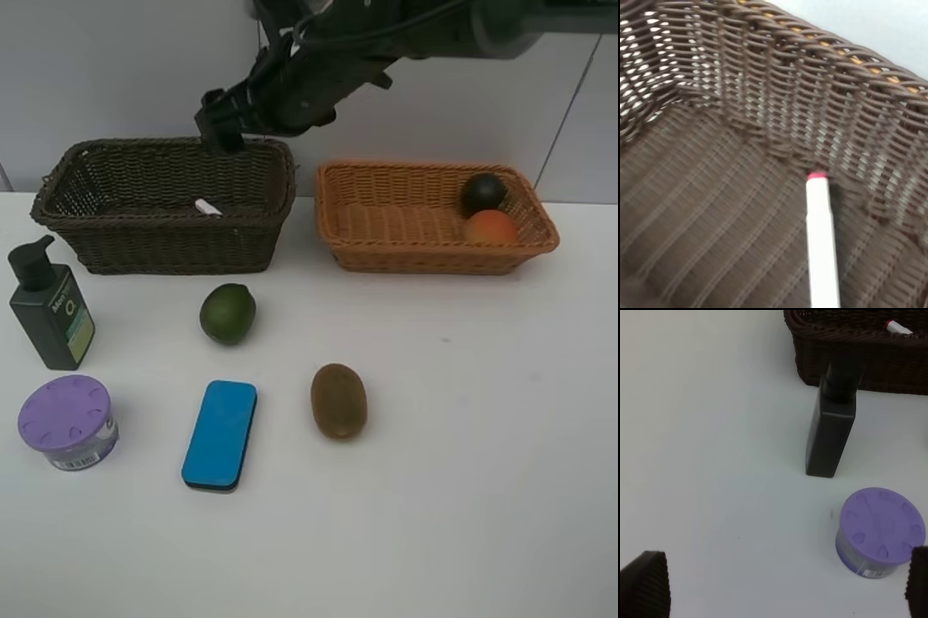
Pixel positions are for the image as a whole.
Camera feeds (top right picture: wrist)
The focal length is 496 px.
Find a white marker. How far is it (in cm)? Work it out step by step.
Location: (824, 281)
Edge pixels: (809, 285), (837, 283)
Size in pixels = √((837 − 809)² + (285 − 283)²) = 28 px
Actual size ≈ 1.7 cm
Distance from the camera = focal length × actual size / size in pixels = 496 × 1.7 / 28 = 30.1 cm
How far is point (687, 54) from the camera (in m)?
0.33
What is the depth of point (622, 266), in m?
0.31
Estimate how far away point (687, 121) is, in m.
0.35
